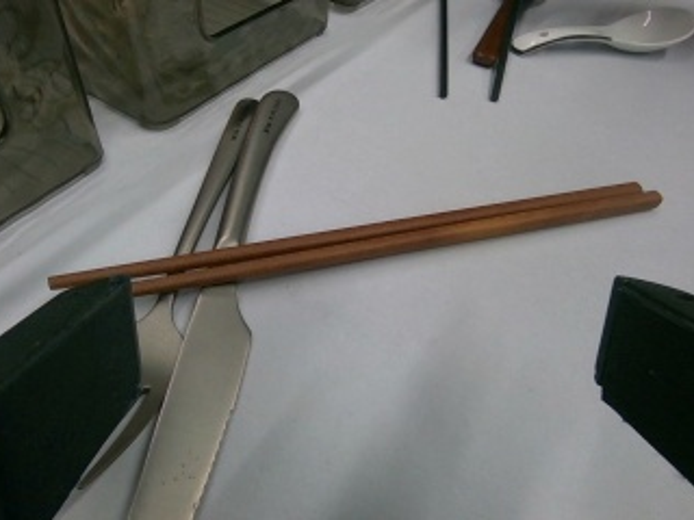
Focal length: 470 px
the surface at column 467, row 96 depth value = 0.273 m
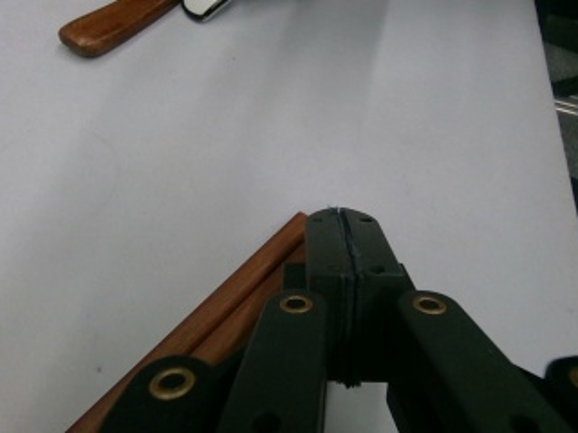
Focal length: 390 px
the surface at column 80, row 20 depth value = 0.147 m
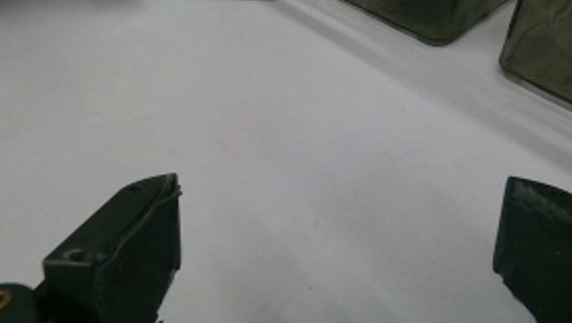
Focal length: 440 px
the surface at column 558, row 5 depth value = 0.159 m
